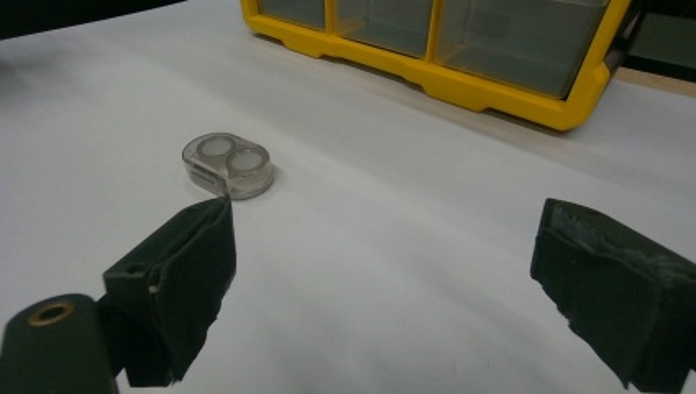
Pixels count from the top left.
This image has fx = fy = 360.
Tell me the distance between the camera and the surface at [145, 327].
6.2 cm
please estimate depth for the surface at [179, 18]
51.8 cm
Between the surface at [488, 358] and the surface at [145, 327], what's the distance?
14.3 cm
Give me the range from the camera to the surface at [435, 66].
32.1 cm
